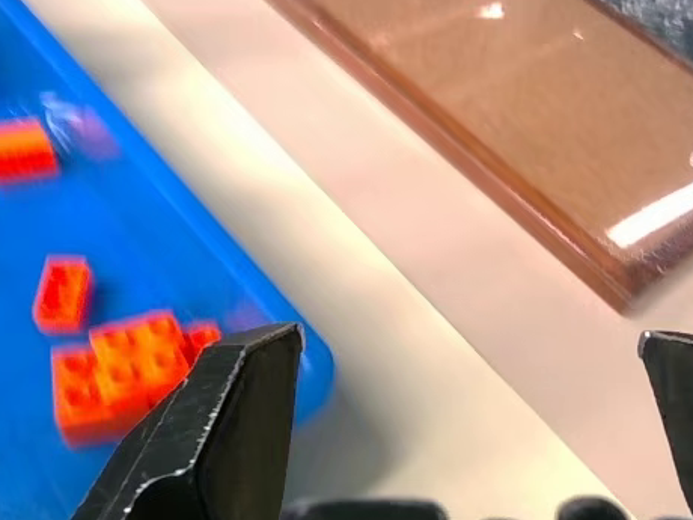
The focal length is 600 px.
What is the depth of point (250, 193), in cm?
34.8
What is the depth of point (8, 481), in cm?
22.0
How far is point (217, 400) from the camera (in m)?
0.07
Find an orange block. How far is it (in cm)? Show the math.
Pixel: (14, 148)
Opposite edges: (8, 121), (17, 181)
Span in pixels = √((17 - 8)² + (181 - 121)²) = 61 px
Physical span ≈ 3.1 cm
Distance = focal length · physical span / span in pixels = 600 · 3.1 / 61 = 30.5 cm
